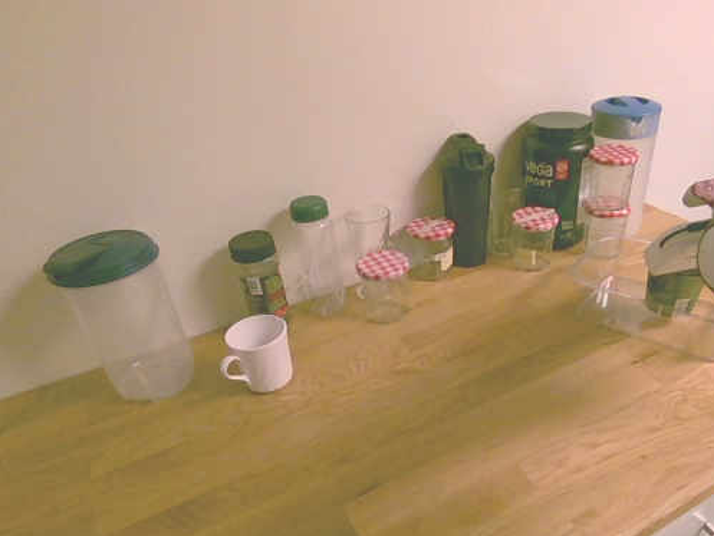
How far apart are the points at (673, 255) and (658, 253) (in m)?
0.02
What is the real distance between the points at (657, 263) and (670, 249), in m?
0.03
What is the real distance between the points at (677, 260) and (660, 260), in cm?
1.9
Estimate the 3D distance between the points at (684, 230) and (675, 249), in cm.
2.6
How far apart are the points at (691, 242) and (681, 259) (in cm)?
3.0
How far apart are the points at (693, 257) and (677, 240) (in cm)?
4.4
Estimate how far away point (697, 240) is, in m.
0.66
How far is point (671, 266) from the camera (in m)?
0.70
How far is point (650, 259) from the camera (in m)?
0.72
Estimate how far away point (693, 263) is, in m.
0.71
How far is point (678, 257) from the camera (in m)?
0.68
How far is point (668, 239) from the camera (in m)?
0.66
